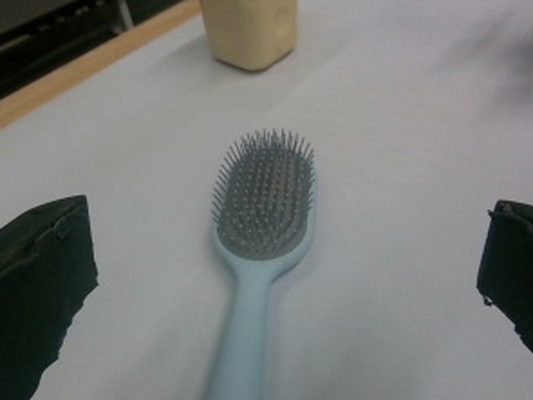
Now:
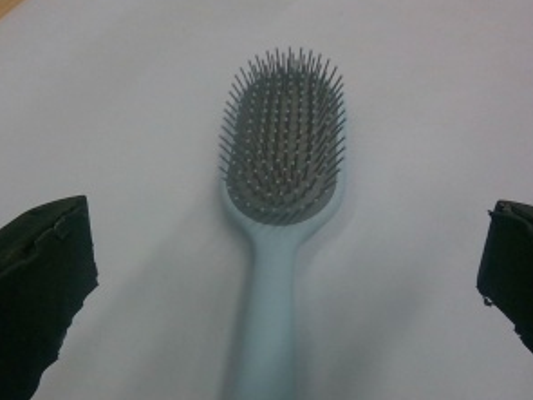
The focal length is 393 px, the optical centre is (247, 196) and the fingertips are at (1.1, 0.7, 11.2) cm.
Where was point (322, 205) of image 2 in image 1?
[294, 242]
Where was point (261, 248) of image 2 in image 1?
[242, 277]
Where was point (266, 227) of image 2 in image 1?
[247, 261]
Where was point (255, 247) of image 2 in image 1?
[237, 277]
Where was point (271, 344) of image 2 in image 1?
[246, 358]
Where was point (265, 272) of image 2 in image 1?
[244, 295]
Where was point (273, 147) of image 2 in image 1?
[255, 196]
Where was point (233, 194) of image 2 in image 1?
[221, 231]
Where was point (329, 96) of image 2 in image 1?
[303, 162]
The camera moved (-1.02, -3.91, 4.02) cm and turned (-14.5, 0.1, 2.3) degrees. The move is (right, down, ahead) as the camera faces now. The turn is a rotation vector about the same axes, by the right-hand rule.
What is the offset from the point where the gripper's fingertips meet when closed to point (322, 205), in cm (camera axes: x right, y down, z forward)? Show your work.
In image 1: (294, 242)
Lens distortion: small
With the camera's turn undone = (294, 242) rotated by (14.5, -0.1, -2.3) degrees = (293, 140)
Disparity in y = 140 - 205 = -65 px
Pixels from centre = 140 - 196 = -56 px
Depth = (focal length · move down - pixels from centre · move ahead) / disparity = (393 · (-3.91) - (-56) · 4.02) / (-65) = (-1536.63 - (-225.12)) / (-65) = -1311.51 / (-65) = 20.2 cm
Right of the camera = (x - centre x) · depth / focal length = (322 - 247) · 20.2 / 393 = 3.9 cm
Down from the camera = (y - centre y) · depth / focal length = (205 - 196) · 20.2 / 393 = 0.5 cm
Offset = (right, down, depth) - fingertips = (3.9, 0.5, 20.2) - (1.1, 0.7, 11.2) = (2.8, -0.2, 9.0) cm
Between the fingers? no
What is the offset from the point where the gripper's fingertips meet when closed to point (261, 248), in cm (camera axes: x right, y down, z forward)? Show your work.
In image 1: (242, 277)
Lens distortion: small
With the camera's turn undone = (242, 277) rotated by (14.5, -0.1, -2.3) degrees = (243, 177)
Disparity in y = 177 - 248 = -71 px
Pixels from centre = 177 - 196 = -19 px
Depth = (focal length · move down - pixels from centre · move ahead) / disparity = (393 · (-3.91) - (-19) · 4.02) / (-71) = (-1536.63 - (-76.38)) / (-71) = -1460.25 / (-71) = 20.6 cm
Right of the camera = (x - centre x) · depth / focal length = (261 - 247) · 20.6 / 393 = 0.7 cm
Down from the camera = (y - centre y) · depth / focal length = (248 - 196) · 20.6 / 393 = 2.7 cm
Offset = (right, down, depth) - fingertips = (0.7, 2.7, 20.6) - (1.1, 0.7, 11.2) = (-0.4, 2.0, 9.4) cm
Between the fingers? no
